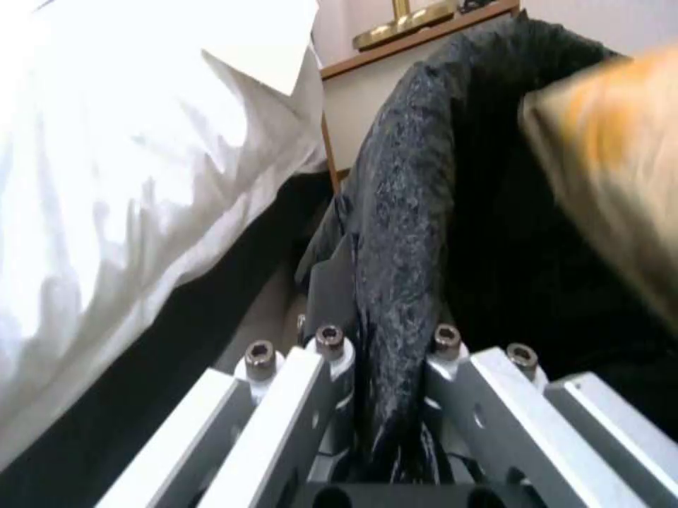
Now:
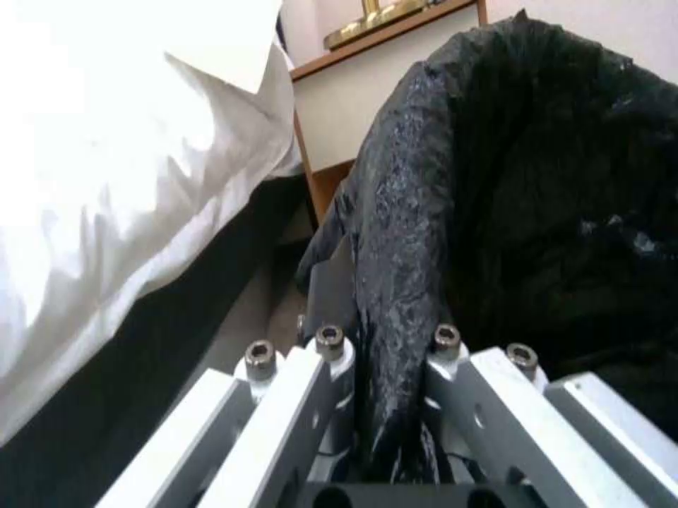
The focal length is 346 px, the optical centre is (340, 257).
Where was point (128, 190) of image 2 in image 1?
[169, 185]
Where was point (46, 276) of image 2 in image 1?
[98, 265]
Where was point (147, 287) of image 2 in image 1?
[183, 278]
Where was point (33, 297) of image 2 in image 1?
[87, 285]
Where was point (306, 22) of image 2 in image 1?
[335, 20]
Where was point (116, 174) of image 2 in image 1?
[159, 170]
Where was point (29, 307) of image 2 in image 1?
[83, 293]
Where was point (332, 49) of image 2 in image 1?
[361, 49]
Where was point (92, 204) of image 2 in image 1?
[138, 198]
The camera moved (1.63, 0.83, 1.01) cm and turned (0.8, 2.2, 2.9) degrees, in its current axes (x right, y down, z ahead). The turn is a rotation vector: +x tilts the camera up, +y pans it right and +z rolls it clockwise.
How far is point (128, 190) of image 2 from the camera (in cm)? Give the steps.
Same point in image 1: (169, 185)
Lens distortion: small, but non-square pixels can throw off triangulation
Depth by eye ≈ 34.5 cm
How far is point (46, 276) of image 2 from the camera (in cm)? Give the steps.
Same point in image 1: (98, 265)
Lens distortion: small
With the camera's turn undone = (98, 265) rotated by (-0.8, -2.2, -2.9) degrees = (78, 283)
Disparity in x = 78 - 46 = 32 px
Pixels from centre = 78 - 340 = -262 px
Depth = (focal length · move right - pixels from centre · move ahead) / disparity = (346 · 1.63 - (-262) · 1.01) / 32 = (563.98 - (-264.62)) / 32 = 828.6 / 32 = 25.9 cm
